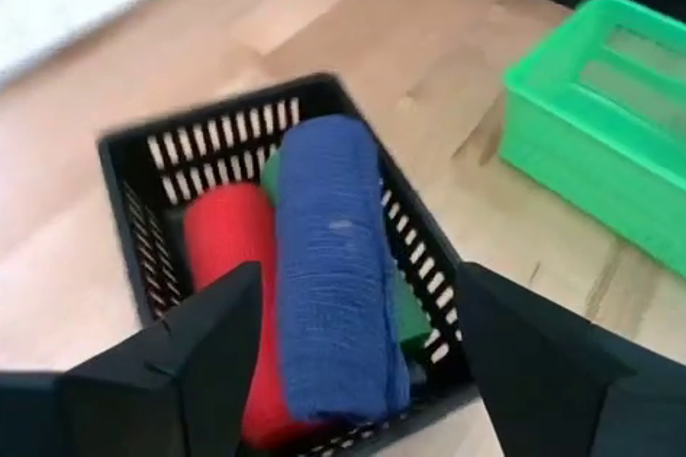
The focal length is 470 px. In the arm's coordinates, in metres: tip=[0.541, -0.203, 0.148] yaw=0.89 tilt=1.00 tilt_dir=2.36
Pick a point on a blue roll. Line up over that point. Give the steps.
Blue roll: at (331, 261)
Going straight down, the gripper lands at: (320, 352)
Error right in the image ≈ 0.003 m
Error up in the image ≈ 0.030 m
Image right, in the arm's axes = (cos(yaw), sin(yaw)) = (cos(0.89), sin(0.89)) = (0.629, 0.777)
Image up, in the arm's axes = (-sin(yaw), cos(yaw)) = (-0.777, 0.629)
Move = error right × image right + error up × image up = 0.003 × (0.629, 0.777) + 0.030 × (-0.777, 0.629) = (-0.021, 0.021) m
Target = tip + move = (0.541, -0.203) + (-0.021, 0.021) = (0.520, -0.182) m
Distance to move = √((-0.021)² + 0.021²) = 0.030 m
Already lined up (within 0.02 m)? 0.030 ≥ 0.02, so no
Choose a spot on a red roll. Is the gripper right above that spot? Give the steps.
Red roll: at (224, 248)
Going straight down, the gripper lands at: (320, 352)
Error right in the image ≈ -0.035 m
Error up in the image ≈ 0.049 m
Image right, in the arm's axes = (cos(yaw), sin(yaw)) = (cos(0.89), sin(0.89)) = (0.629, 0.777)
Image up, in the arm's axes = (-sin(yaw), cos(yaw)) = (-0.777, 0.629)
Move = error right × image right + error up × image up = -0.035 × (0.629, 0.777) + 0.049 × (-0.777, 0.629) = (-0.060, 0.004) m
Target = tip + move = (0.541, -0.203) + (-0.060, 0.004) = (0.481, -0.199) m
Distance to move = √((-0.060)² + 0.004²) = 0.060 m
Lined up (within 0.02 m)? 0.060 ≥ 0.02, so no
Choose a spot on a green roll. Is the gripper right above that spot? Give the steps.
Green roll: at (408, 315)
Going straight down, the gripper lands at: (320, 352)
Error right in the image ≈ 0.040 m
Error up in the image ≈ 0.024 m
Image right, in the arm's axes = (cos(yaw), sin(yaw)) = (cos(0.89), sin(0.89)) = (0.629, 0.777)
Image up, in the arm's axes = (-sin(yaw), cos(yaw)) = (-0.777, 0.629)
Move = error right × image right + error up × image up = 0.040 × (0.629, 0.777) + 0.024 × (-0.777, 0.629) = (0.007, 0.046) m
Target = tip + move = (0.541, -0.203) + (0.007, 0.046) = (0.548, -0.157) m
Distance to move = √(0.007² + 0.046²) = 0.047 m
Lined up (within 0.02 m)? 0.047 ≥ 0.02, so no
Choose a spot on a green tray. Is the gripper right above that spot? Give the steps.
Green tray: at (643, 124)
Going straight down, the gripper lands at: (320, 352)
Error right in the image ≈ 0.205 m
Error up in the image ≈ 0.157 m
Image right, in the arm's axes = (cos(yaw), sin(yaw)) = (cos(0.89), sin(0.89)) = (0.629, 0.777)
Image up, in the arm's axes = (-sin(yaw), cos(yaw)) = (-0.777, 0.629)
Move = error right × image right + error up × image up = 0.205 × (0.629, 0.777) + 0.157 × (-0.777, 0.629) = (0.007, 0.258) m
Target = tip + move = (0.541, -0.203) + (0.007, 0.258) = (0.548, 0.055) m
Distance to move = √(0.007² + 0.258²) = 0.258 m
Lined up (within 0.02 m)? 0.258 ≥ 0.02, so no
